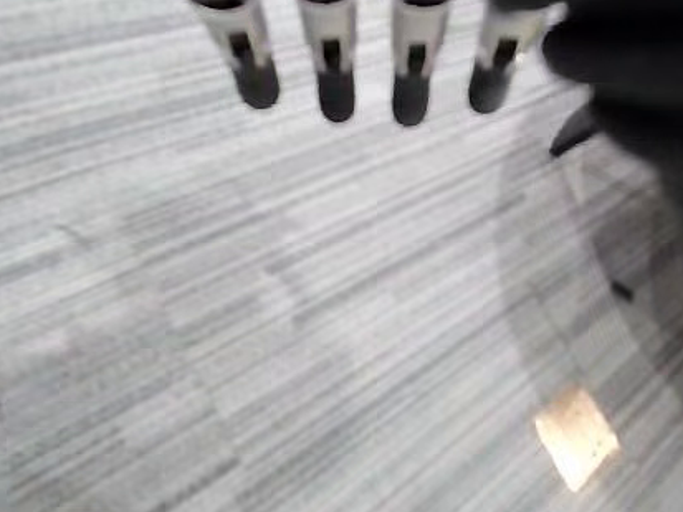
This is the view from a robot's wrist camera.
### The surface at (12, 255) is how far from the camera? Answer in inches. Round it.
~19 inches.

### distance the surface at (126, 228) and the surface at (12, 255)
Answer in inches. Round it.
~4 inches.

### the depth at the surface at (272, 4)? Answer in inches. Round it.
~25 inches.

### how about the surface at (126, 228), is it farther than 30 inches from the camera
No.

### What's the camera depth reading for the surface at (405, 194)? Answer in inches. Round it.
~25 inches.

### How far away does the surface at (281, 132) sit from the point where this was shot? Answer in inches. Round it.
~23 inches.

